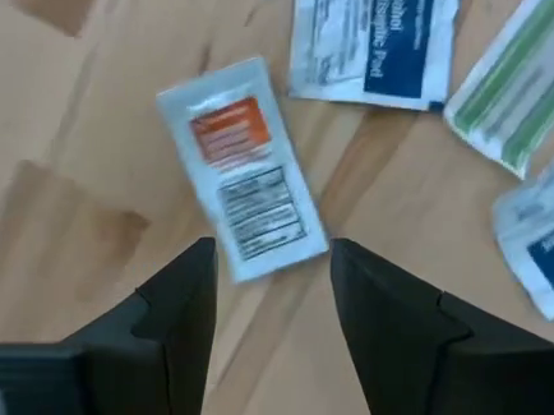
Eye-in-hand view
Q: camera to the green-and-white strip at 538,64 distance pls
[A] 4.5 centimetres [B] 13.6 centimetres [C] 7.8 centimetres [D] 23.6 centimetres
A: [B] 13.6 centimetres
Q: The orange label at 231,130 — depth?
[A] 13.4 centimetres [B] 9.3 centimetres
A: [A] 13.4 centimetres
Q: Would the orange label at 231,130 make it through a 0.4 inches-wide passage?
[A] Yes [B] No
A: [B] No
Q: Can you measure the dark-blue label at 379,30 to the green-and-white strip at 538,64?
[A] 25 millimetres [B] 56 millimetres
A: [B] 56 millimetres
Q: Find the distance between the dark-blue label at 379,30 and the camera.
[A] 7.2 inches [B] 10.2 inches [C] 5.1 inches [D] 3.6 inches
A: [C] 5.1 inches
